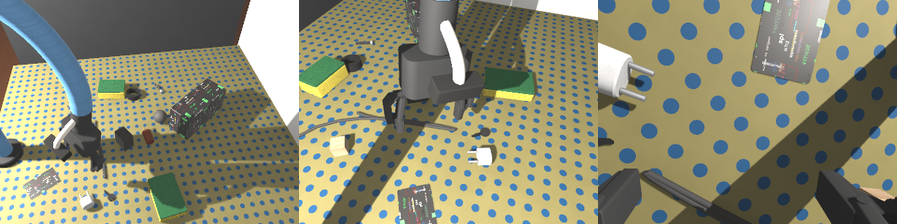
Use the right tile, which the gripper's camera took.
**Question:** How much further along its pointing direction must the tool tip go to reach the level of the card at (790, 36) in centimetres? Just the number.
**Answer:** 9.5

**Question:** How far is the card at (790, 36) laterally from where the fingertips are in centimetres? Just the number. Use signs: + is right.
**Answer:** 5.0

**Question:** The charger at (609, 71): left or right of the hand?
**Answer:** left

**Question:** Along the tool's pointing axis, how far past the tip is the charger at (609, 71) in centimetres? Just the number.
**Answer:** 4.7

